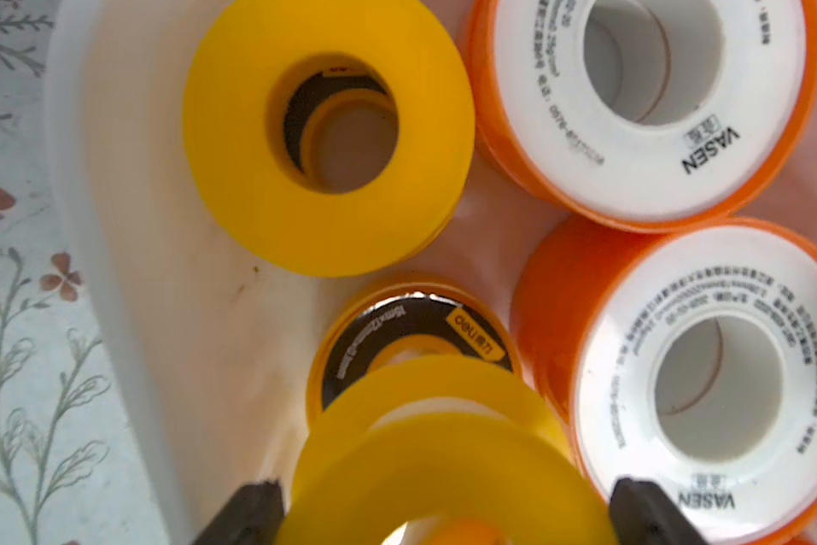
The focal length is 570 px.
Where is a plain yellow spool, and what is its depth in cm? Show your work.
Location: (316, 20)
Edges: (183, 121), (472, 121)
Size in pixels = 472 − 183 = 289 px
Real size ≈ 5.5 cm
Depth = focal length × real size / size in pixels = 570 × 5.5 / 289 = 10.8 cm
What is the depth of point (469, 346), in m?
0.138
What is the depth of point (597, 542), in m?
0.082
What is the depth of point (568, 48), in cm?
11.4
